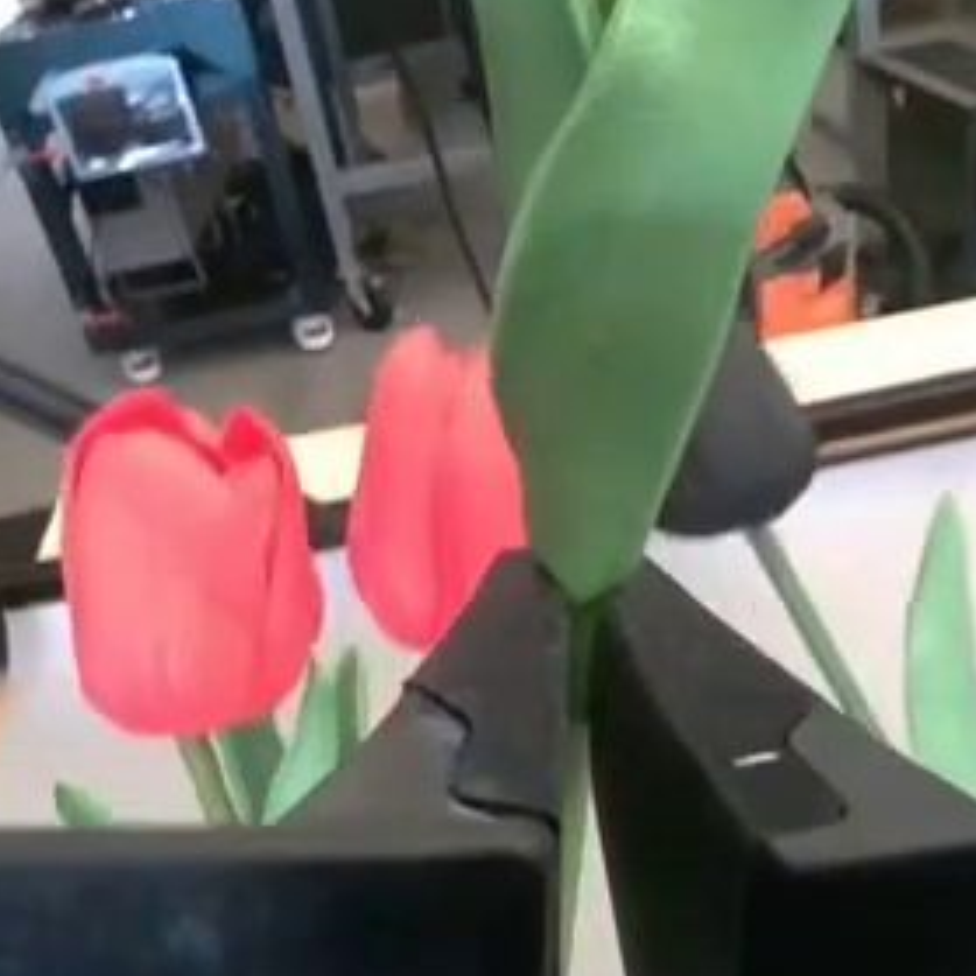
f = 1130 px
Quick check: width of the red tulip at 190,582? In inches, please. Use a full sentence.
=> The estimated width of the red tulip at 190,582 is 1.3 in.
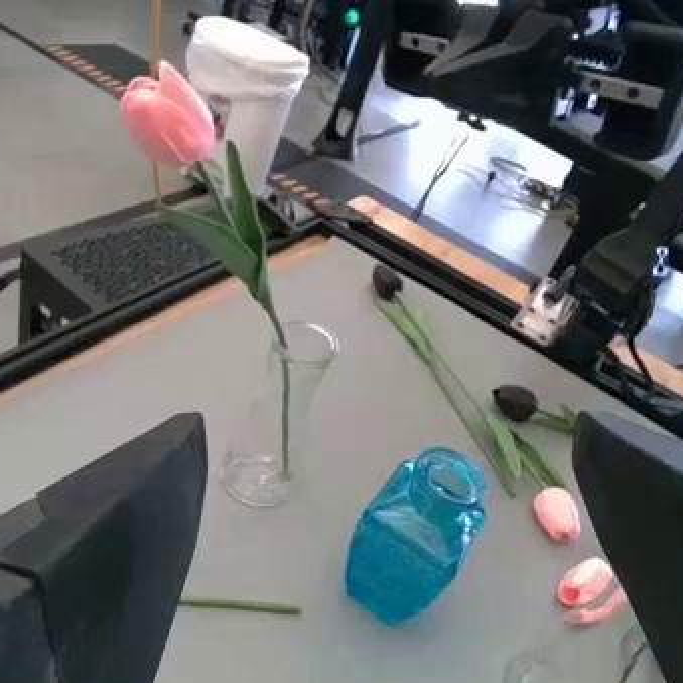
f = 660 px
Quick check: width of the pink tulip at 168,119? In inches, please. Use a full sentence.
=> The estimated width of the pink tulip at 168,119 is 1.3 in.
